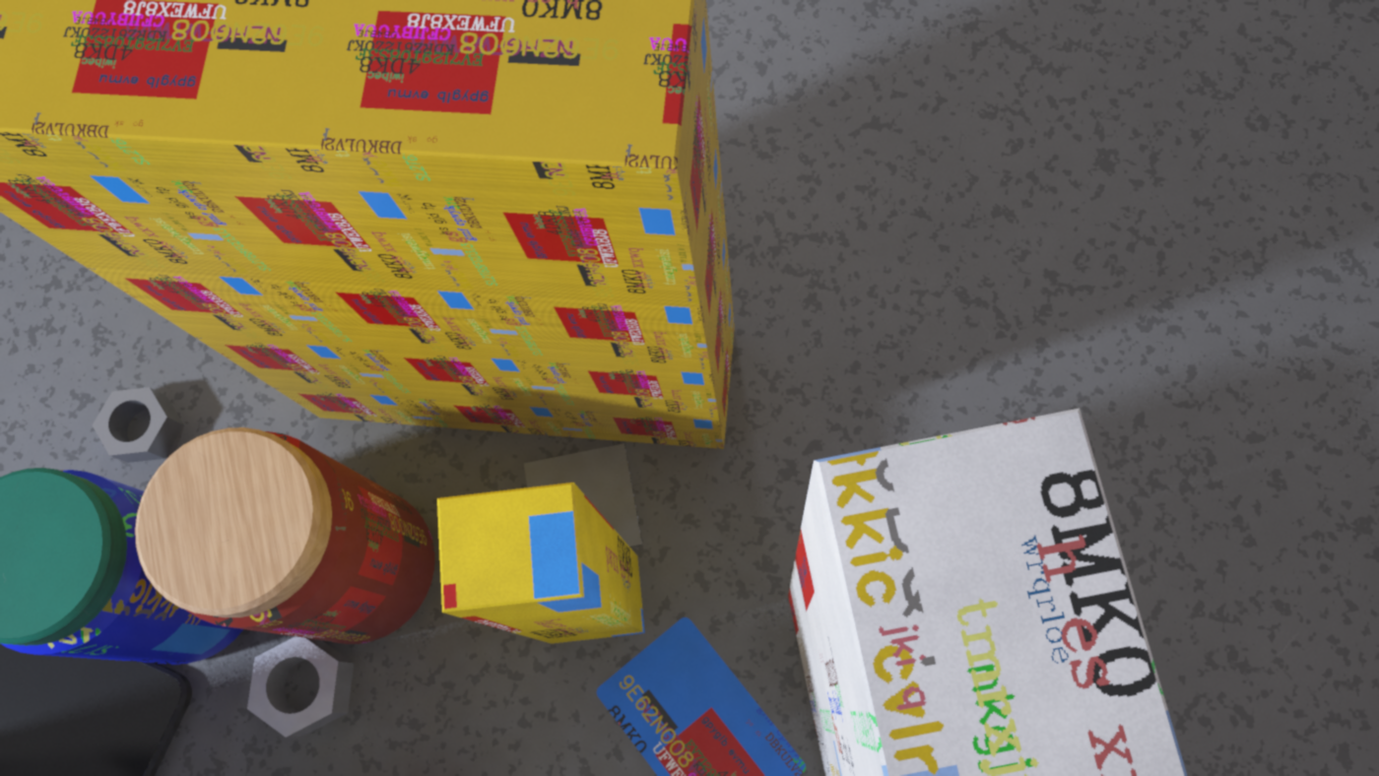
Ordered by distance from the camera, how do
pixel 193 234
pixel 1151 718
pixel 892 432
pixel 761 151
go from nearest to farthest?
pixel 1151 718, pixel 193 234, pixel 892 432, pixel 761 151

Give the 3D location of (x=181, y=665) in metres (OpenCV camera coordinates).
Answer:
(-0.237, 0.130, 0.530)

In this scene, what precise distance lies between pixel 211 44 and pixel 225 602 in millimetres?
202

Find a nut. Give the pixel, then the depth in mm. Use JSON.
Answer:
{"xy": [274, 680], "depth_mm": 513}

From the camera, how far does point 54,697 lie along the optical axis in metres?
0.522

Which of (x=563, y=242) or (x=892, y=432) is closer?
(x=563, y=242)

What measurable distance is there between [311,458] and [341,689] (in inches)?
5.56

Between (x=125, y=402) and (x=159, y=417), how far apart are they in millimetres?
20

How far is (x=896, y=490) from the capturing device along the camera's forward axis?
230 millimetres

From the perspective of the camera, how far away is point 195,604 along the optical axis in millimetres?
393

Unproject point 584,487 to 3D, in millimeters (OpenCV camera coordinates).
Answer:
(-50, 47, 538)

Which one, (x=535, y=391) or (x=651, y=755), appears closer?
(x=535, y=391)

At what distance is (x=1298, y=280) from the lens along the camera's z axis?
545 mm

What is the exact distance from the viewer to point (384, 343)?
41.9 centimetres

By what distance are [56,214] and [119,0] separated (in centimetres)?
7.4

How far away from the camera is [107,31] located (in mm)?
278

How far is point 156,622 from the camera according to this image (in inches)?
17.90

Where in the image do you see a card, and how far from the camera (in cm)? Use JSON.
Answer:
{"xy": [694, 712], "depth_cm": 50.9}

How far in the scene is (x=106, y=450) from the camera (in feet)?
1.783
